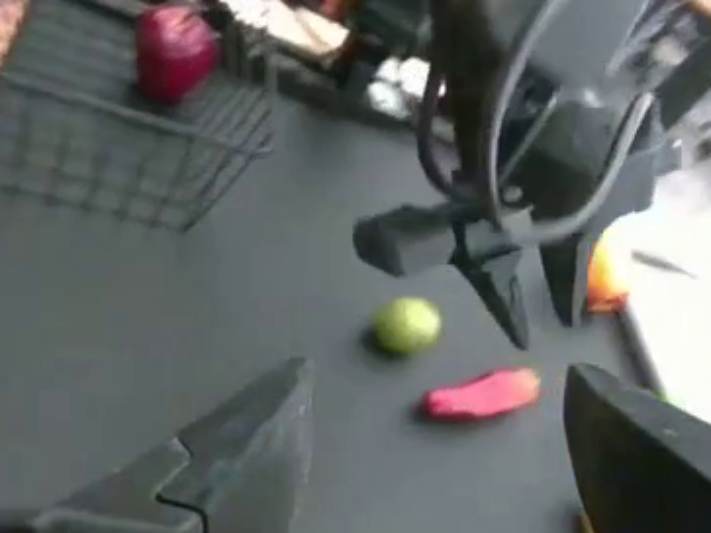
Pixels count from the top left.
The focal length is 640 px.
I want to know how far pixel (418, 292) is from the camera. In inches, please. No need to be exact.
25 in

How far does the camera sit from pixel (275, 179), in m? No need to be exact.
0.64 m

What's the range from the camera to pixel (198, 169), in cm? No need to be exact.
60 cm

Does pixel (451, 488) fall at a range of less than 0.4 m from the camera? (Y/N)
N

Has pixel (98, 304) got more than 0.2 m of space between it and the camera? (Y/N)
Y

